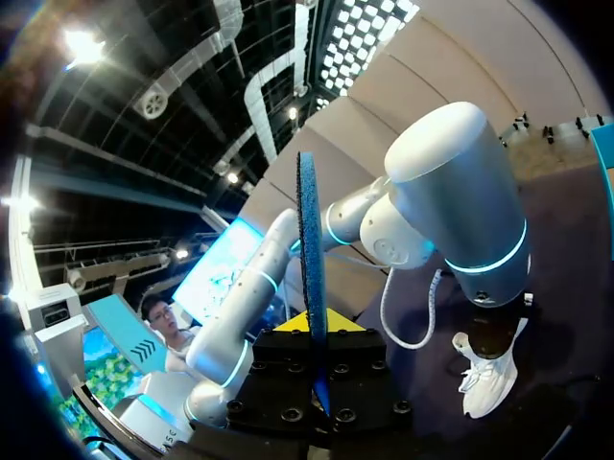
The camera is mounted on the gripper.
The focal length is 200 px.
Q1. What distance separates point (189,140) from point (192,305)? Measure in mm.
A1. Around 4715 mm.

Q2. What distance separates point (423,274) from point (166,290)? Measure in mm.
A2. Around 7454 mm.

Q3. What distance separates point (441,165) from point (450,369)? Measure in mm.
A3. Around 544 mm.

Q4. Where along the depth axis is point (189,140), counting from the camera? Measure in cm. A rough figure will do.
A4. 408 cm.

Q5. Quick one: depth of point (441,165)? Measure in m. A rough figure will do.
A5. Maybe 0.10 m.

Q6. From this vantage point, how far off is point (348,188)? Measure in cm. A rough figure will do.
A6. The depth is 189 cm.

